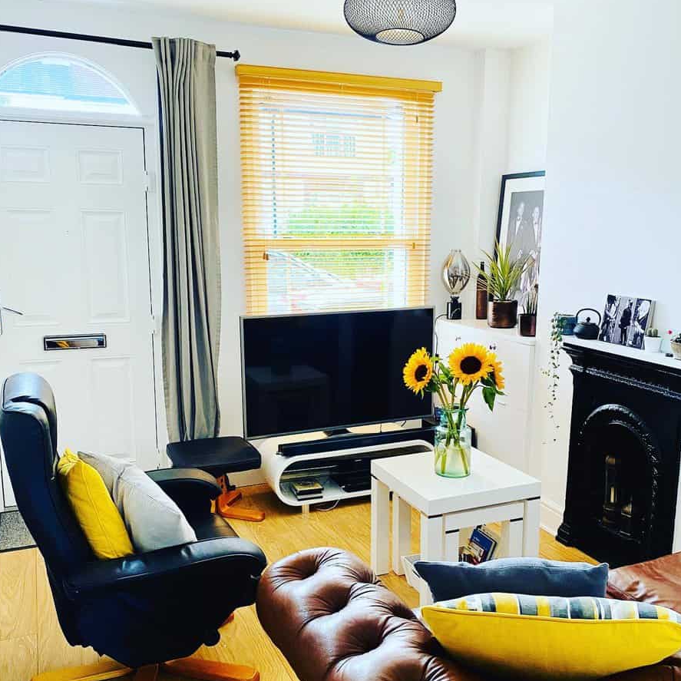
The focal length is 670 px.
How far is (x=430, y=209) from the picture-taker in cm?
433

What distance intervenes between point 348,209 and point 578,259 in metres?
1.49

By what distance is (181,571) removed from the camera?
6.47 feet

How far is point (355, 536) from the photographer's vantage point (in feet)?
11.3

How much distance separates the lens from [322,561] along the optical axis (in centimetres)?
185

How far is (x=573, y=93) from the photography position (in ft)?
10.5

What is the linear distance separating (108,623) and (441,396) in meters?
1.43

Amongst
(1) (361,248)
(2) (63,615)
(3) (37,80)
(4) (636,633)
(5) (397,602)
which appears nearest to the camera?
(4) (636,633)

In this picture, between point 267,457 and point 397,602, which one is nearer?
point 397,602

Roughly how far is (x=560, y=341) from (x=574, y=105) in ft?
3.70

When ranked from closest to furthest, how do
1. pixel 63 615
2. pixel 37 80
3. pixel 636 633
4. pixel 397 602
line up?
pixel 636 633 < pixel 397 602 < pixel 63 615 < pixel 37 80

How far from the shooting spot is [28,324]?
11.7ft

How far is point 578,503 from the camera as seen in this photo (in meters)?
3.23

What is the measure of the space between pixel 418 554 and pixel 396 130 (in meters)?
2.55

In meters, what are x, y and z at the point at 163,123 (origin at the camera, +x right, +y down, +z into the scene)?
(-0.94, -1.14, 3.54)

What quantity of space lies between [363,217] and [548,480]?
6.25 feet

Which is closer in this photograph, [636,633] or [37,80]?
[636,633]

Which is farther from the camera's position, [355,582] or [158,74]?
[158,74]

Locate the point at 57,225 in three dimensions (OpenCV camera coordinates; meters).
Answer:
(-1.50, -0.61, 3.55)

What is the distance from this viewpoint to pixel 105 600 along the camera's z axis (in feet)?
6.41

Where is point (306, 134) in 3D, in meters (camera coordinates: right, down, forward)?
(-0.20, -1.22, 3.98)

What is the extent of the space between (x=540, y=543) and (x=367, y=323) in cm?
147

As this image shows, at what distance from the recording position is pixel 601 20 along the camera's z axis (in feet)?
9.88
